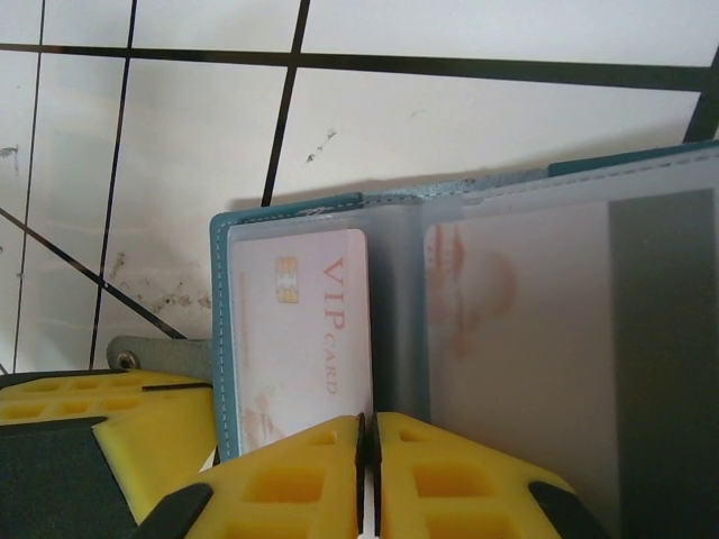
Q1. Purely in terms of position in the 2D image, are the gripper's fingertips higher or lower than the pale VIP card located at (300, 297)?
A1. lower

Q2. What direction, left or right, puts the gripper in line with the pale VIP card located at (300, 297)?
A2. left

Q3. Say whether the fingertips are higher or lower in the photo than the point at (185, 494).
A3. higher

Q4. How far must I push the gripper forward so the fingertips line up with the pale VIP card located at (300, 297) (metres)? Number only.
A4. 0.026

